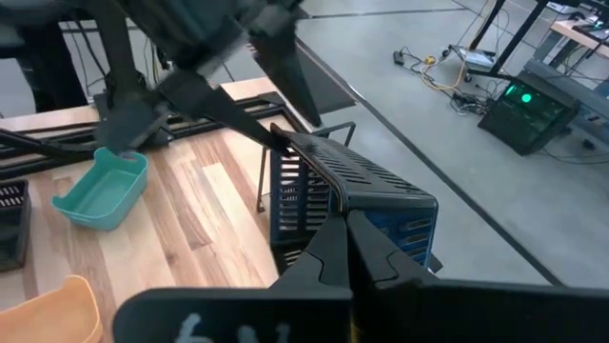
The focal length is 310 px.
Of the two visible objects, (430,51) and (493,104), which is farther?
(430,51)

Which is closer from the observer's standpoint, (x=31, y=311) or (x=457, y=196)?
(x=31, y=311)

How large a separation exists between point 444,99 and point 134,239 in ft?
9.84

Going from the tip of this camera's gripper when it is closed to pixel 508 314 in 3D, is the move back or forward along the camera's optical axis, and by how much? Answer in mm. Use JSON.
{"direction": "back", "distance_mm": 74}

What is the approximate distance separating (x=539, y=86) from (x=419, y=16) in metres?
2.42

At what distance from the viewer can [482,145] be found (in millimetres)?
2557

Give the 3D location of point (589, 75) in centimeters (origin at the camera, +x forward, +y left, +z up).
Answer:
(276.9, -255.1, 88.8)

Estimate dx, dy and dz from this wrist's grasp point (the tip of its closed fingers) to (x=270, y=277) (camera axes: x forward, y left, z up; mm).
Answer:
(452, 80, -172)

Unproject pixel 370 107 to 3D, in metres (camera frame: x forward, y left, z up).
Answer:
(2.577, -0.518, 0.555)

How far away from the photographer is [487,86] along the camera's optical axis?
320.2cm

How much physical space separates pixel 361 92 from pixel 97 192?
2.40 m

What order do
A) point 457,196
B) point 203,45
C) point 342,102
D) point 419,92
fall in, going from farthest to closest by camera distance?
1. point 419,92
2. point 342,102
3. point 457,196
4. point 203,45

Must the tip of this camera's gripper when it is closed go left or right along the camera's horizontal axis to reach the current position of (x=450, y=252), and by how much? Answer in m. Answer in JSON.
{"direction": "right", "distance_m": 0.800}

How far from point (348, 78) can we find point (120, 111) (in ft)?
9.27

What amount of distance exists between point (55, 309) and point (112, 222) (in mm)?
148

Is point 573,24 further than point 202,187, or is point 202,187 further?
point 573,24

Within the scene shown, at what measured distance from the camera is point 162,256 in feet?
1.79

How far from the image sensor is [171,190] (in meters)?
0.64

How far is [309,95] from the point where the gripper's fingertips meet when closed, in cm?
13.6

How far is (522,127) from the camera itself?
252.3 centimetres

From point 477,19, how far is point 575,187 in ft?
8.98

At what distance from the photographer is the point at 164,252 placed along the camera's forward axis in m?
0.55

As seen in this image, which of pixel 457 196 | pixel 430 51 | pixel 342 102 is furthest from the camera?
pixel 430 51

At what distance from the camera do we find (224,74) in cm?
245.1

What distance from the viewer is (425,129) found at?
2.54 m

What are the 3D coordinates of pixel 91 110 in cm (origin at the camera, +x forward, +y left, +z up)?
(73.3, 52.3, 15.3)

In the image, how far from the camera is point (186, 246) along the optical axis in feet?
1.86
